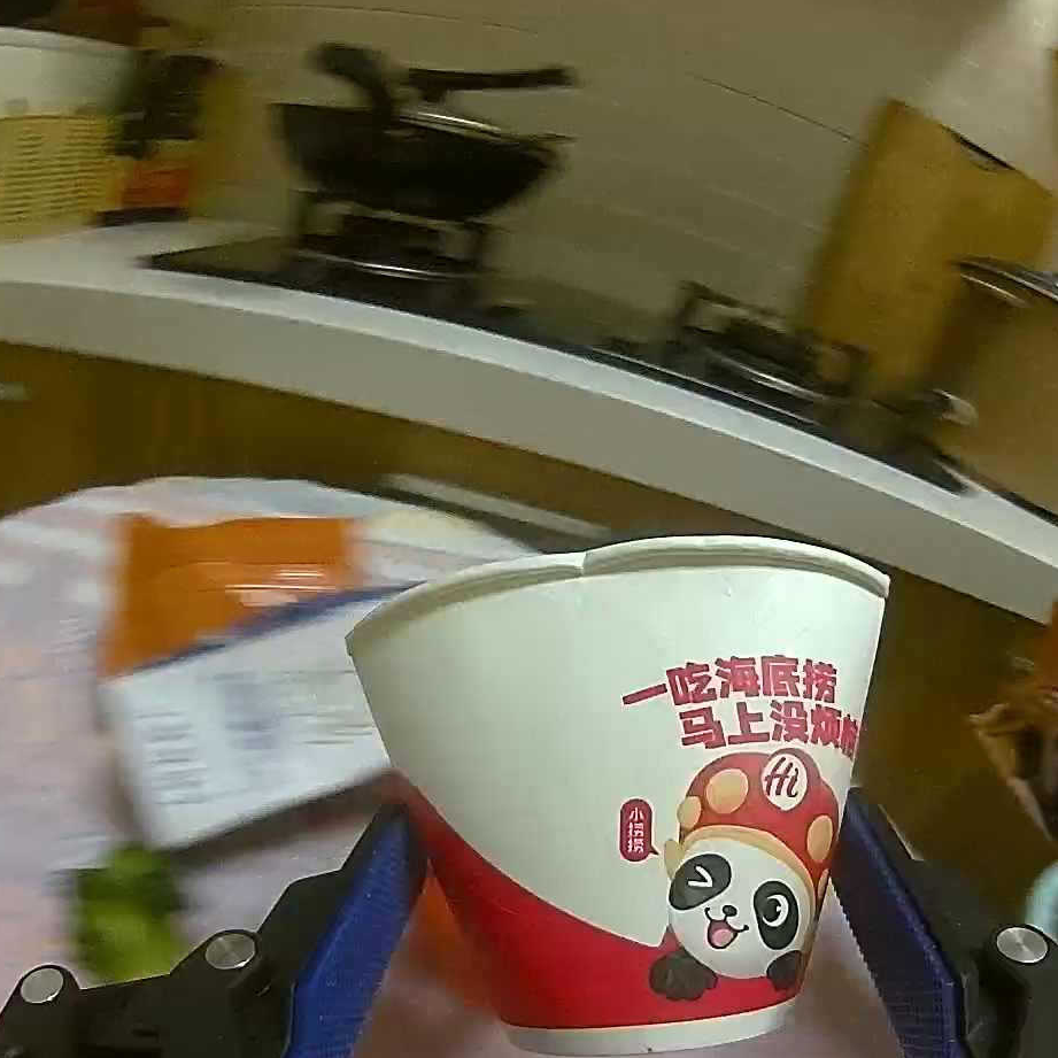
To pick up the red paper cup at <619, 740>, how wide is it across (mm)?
67
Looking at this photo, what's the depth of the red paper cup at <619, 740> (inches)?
3.6
